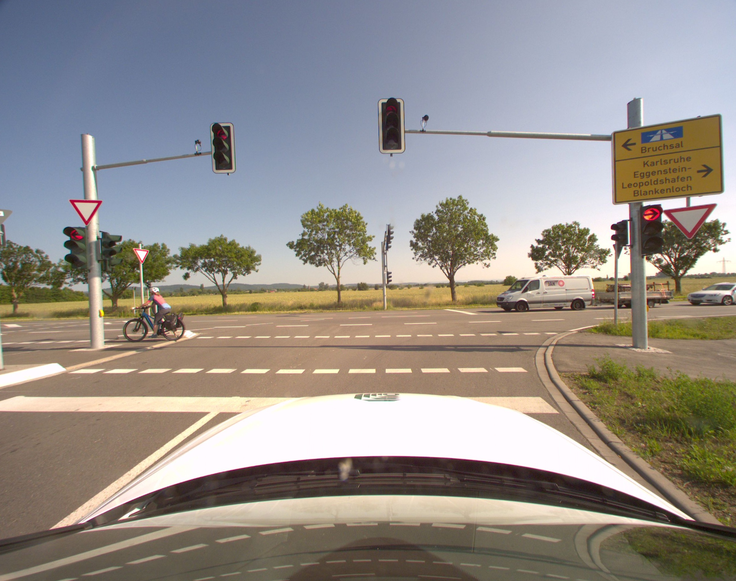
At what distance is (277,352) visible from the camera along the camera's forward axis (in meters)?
7.02

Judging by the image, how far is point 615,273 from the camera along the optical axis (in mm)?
9077

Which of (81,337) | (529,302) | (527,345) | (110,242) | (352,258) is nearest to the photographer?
(527,345)

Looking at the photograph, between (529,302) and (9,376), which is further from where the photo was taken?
(529,302)

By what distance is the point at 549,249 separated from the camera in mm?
34185

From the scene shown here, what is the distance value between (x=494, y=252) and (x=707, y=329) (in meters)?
22.4

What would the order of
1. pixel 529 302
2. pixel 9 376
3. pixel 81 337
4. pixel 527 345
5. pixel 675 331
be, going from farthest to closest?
pixel 529 302
pixel 81 337
pixel 675 331
pixel 527 345
pixel 9 376

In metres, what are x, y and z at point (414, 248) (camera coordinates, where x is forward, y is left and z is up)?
(36.05, -5.42, 5.23)

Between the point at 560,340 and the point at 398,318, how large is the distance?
29.3ft

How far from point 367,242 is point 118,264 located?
24765mm

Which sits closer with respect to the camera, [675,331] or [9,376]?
[9,376]

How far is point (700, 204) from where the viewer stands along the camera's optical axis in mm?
6270

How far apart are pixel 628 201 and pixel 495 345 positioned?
15.3ft

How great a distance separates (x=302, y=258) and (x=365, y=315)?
679 inches

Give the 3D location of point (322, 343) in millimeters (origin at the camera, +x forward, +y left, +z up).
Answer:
(8097, 1503, -1592)

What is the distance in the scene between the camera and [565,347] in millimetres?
6739

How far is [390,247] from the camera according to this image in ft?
73.7

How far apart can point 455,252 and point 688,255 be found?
26574mm

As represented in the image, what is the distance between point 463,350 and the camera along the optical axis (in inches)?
263

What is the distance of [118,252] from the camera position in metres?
8.54

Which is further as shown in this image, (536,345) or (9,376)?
(536,345)

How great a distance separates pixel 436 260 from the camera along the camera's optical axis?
1333 inches

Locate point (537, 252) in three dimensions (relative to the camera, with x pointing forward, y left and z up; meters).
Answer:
(34.63, -20.69, 4.55)
